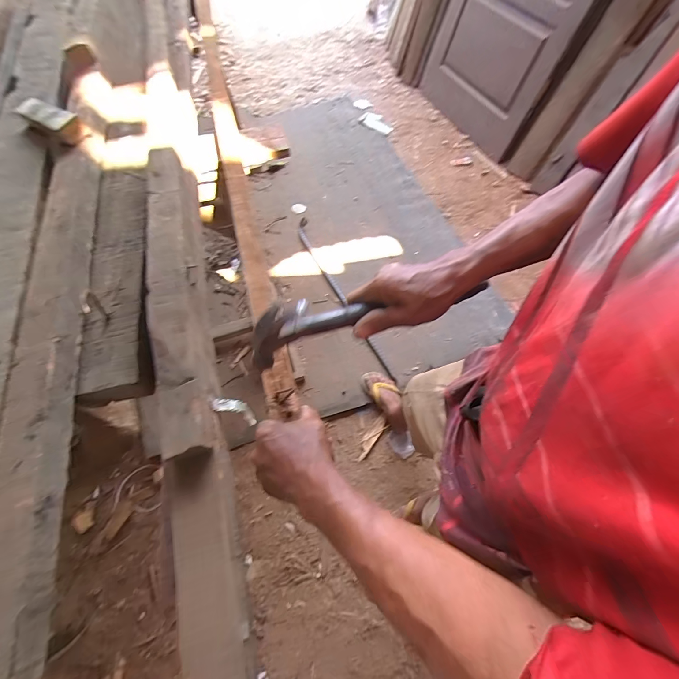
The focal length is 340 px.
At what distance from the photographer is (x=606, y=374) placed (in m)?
0.201

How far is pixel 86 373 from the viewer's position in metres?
0.481

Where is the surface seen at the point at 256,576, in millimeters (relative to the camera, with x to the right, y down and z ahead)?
(-248, 706, 1020)

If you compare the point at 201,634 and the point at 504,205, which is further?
the point at 504,205

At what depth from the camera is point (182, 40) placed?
2.782 feet

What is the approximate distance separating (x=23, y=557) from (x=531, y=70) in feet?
7.445

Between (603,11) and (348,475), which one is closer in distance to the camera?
(348,475)

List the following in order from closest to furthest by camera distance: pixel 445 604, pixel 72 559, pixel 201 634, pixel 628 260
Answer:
pixel 628 260 < pixel 445 604 < pixel 201 634 < pixel 72 559

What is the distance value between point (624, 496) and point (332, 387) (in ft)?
3.641

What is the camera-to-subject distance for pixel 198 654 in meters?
0.324

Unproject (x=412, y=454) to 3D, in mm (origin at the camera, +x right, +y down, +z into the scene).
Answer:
(256, 400, 1191)

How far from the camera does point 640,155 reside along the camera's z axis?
0.792 ft

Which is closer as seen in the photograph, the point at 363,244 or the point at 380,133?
the point at 363,244

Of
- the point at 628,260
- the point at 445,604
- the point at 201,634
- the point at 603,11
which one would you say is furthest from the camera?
the point at 603,11

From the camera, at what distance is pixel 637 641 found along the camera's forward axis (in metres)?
0.172

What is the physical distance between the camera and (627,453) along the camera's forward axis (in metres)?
0.177

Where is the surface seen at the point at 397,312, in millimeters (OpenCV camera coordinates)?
(65, -30, 383)

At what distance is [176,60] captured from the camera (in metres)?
0.840

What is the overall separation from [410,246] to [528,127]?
2.845ft

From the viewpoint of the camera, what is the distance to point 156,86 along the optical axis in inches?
28.67

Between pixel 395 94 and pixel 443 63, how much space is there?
1.121ft

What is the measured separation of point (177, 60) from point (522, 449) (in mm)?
1105

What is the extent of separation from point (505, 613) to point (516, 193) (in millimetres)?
1966
